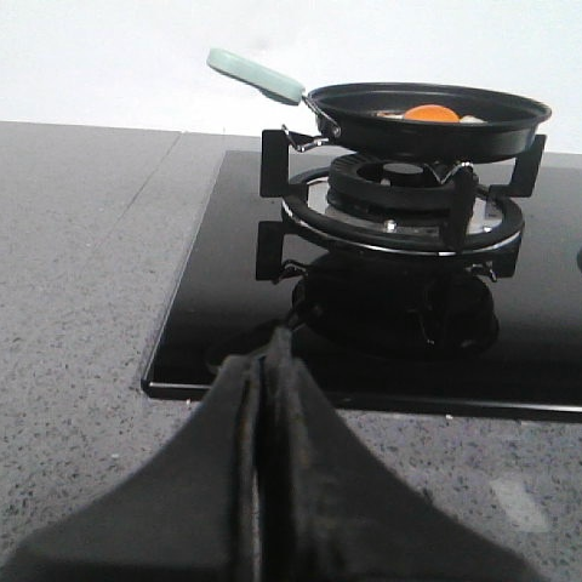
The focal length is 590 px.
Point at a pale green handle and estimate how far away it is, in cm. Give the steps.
Location: (254, 72)
Edges: (209, 55), (302, 98)
Size in the image = √((302 − 209)² + (98 − 55)²) = 102 px
Real size ≈ 6.3 cm
Depth = focal length × real size / size in the image = 590 × 6.3 / 102 = 36.4 cm
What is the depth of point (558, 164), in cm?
66.5
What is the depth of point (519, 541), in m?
0.192
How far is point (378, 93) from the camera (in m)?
0.496
